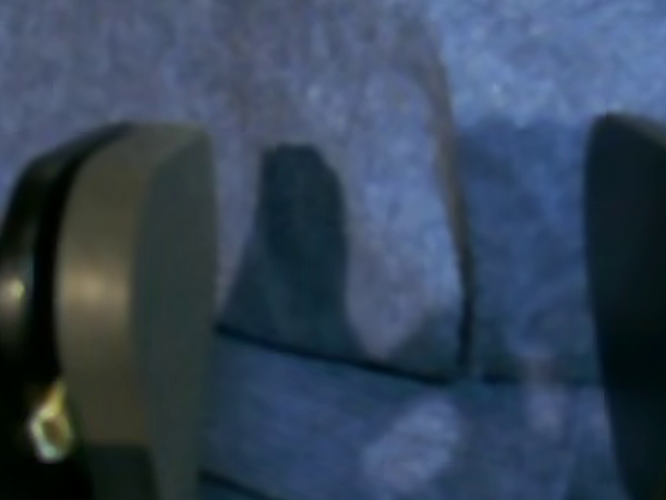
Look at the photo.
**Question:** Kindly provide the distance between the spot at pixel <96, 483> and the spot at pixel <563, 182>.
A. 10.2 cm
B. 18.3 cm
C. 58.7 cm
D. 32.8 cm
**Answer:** A

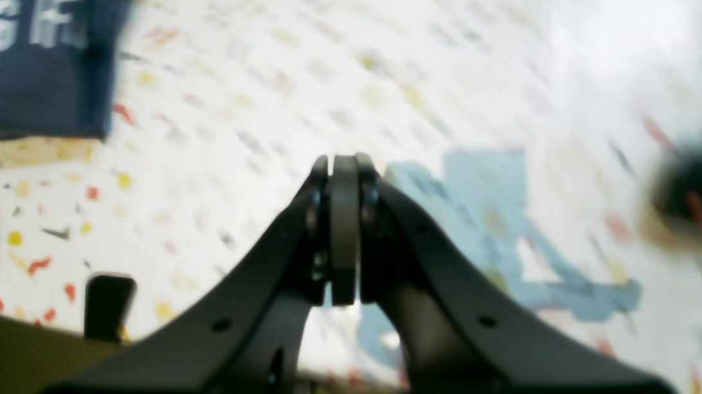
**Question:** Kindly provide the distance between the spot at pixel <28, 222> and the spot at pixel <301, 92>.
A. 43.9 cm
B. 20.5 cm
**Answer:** B

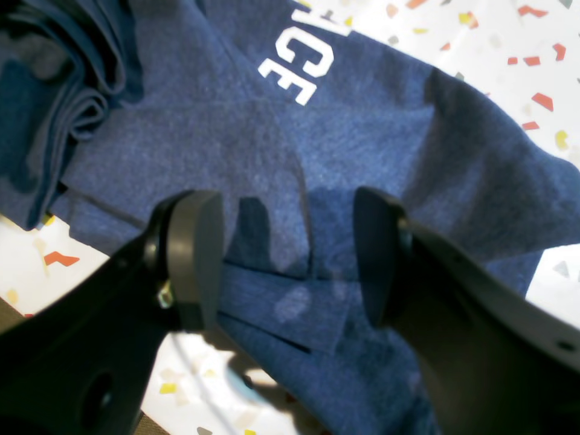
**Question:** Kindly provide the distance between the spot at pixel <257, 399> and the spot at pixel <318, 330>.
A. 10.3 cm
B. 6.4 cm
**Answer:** B

